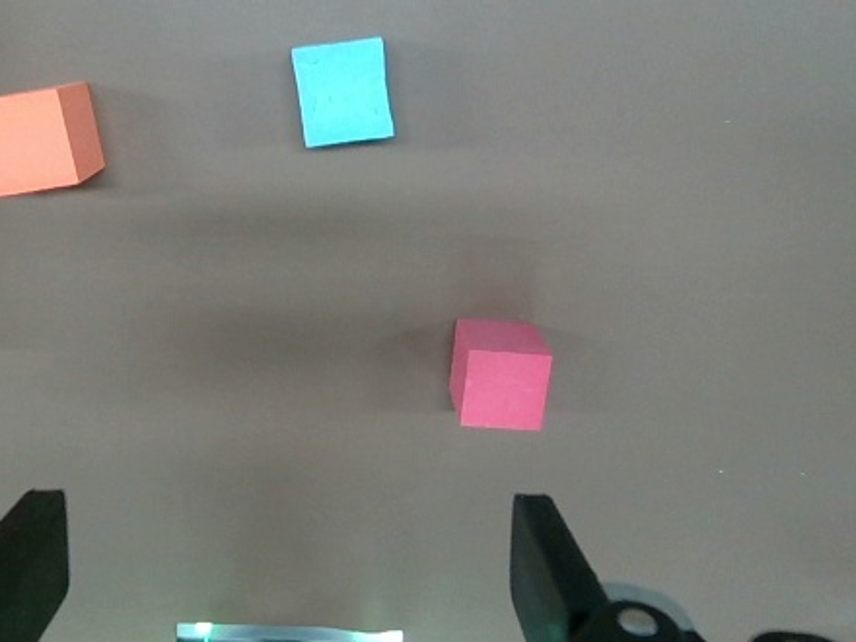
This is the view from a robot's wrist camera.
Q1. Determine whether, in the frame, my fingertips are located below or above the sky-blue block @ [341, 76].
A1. The fingertips appear below the sky-blue block @ [341, 76] in the frame.

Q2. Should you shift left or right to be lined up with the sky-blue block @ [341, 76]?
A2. I'm going with right.

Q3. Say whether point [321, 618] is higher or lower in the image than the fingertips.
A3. Point [321, 618] is lower in the image.

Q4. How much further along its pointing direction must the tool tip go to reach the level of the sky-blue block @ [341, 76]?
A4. Around 0.318 m to go.

